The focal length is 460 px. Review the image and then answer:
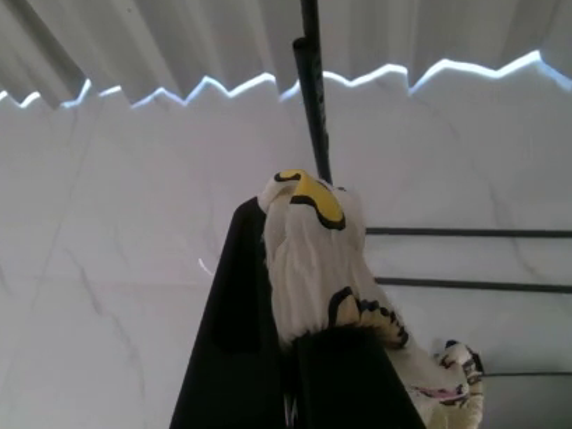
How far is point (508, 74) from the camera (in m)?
1.432

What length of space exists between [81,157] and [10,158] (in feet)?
1.010

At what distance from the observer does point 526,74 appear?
1424 mm

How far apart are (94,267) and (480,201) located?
3.667 ft

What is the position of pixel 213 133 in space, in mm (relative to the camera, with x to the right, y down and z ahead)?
(-244, -269, 1496)

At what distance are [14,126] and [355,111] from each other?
4.198 ft

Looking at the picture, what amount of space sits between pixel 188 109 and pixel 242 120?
211mm

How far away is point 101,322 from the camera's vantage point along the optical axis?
124.2cm

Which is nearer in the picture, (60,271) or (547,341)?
(547,341)

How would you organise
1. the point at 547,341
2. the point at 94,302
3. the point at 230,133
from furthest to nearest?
1. the point at 230,133
2. the point at 94,302
3. the point at 547,341

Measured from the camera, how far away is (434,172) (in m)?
1.331

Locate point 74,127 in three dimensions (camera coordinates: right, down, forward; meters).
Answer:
(-0.781, -0.322, 1.596)

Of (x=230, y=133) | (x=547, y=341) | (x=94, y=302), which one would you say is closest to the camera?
(x=547, y=341)

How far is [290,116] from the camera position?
1.483 m

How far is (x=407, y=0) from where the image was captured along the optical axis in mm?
1236

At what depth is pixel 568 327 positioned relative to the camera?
1.103 meters

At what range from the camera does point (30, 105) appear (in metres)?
1.684

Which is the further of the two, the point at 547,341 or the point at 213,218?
the point at 213,218

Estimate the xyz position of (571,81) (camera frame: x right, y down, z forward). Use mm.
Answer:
(802, -377, 1391)

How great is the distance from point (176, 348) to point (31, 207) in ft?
2.485

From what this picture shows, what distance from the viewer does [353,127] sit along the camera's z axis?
1.434 m

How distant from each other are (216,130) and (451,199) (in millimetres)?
746
